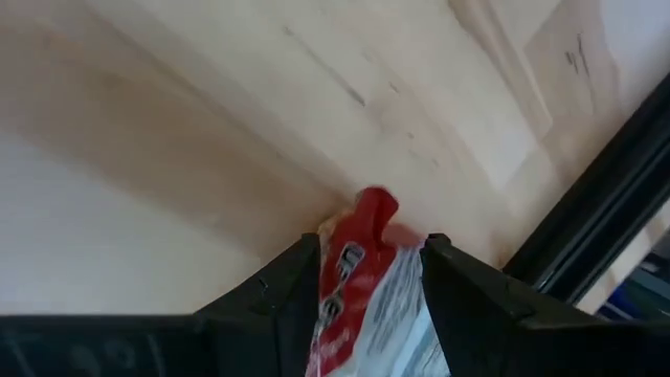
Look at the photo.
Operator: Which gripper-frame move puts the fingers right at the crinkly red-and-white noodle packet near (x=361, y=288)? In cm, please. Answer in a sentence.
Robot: I'd say 0.4 cm left, 1.1 cm down and 0.6 cm back.
